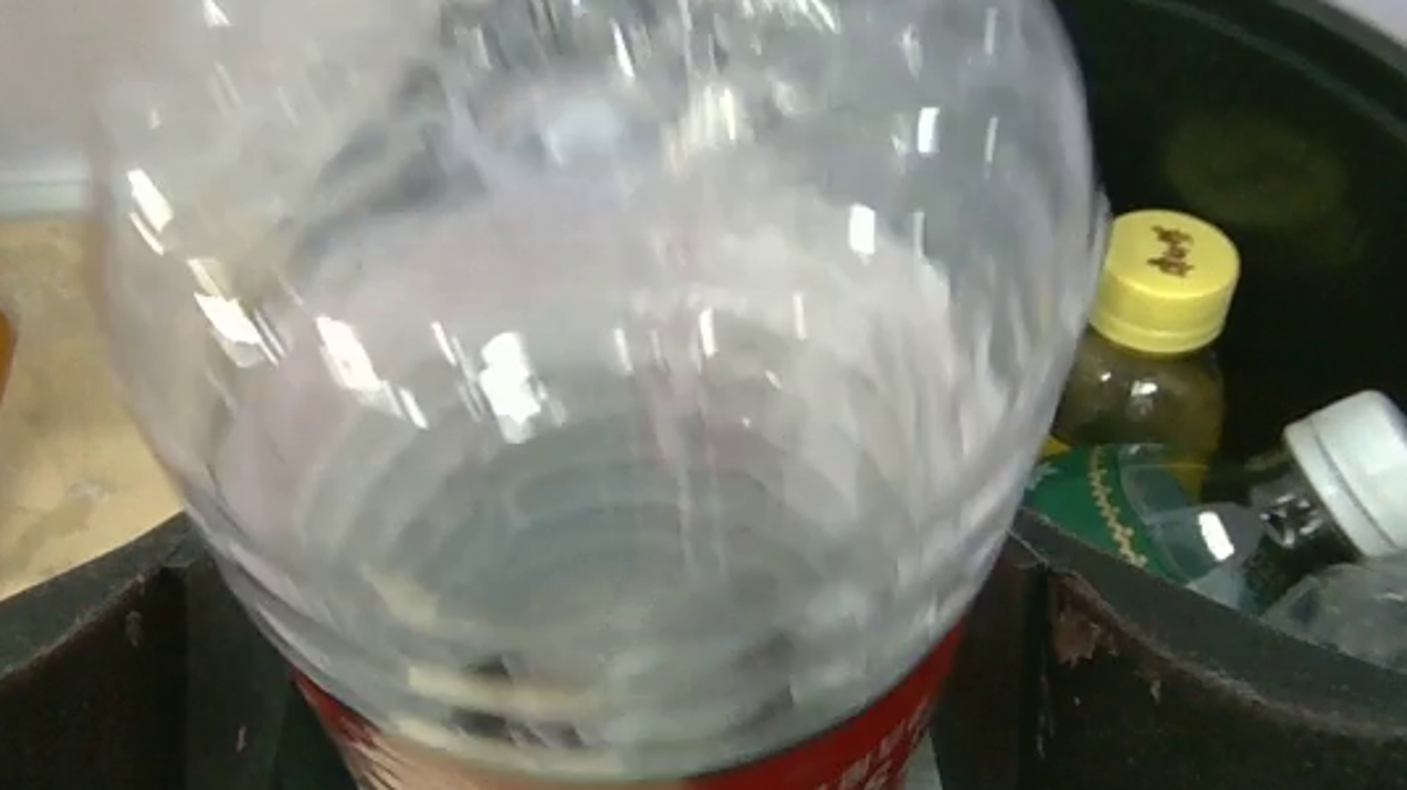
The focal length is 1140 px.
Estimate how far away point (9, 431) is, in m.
0.513
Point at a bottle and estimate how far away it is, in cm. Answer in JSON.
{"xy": [1145, 392], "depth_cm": 24.7}
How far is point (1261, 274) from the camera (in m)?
0.242
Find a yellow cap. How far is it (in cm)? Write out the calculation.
Position in the image: (1169, 266)
Edges: (1150, 353), (1184, 215)
Size in pixels = √((1184 − 1150)² + (353 − 215)²) = 142 px
Actual size ≈ 3.1 cm
Distance = focal length × actual size / size in pixels = 1140 × 3.1 / 142 = 24.9 cm
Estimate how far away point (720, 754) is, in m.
0.087
